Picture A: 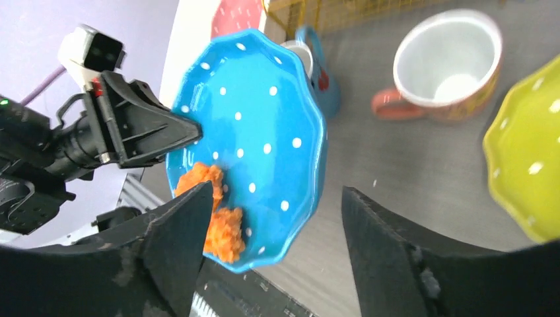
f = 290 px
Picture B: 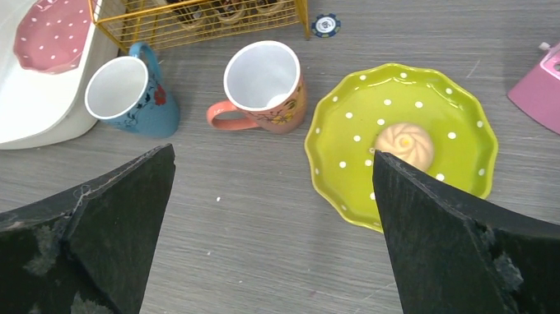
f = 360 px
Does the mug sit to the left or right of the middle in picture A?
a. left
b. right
b. right
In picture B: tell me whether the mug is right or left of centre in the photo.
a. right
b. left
b. left
